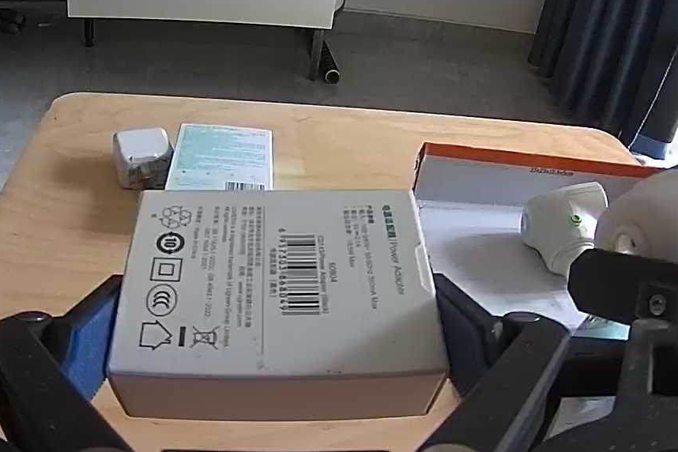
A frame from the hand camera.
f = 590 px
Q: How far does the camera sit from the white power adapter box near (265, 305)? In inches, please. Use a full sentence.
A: From where the picture was taken, the white power adapter box near (265, 305) is about 4.8 in away.
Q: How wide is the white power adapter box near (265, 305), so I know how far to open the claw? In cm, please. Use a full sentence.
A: The physical width of the white power adapter box near (265, 305) comes out to 6.8 cm.
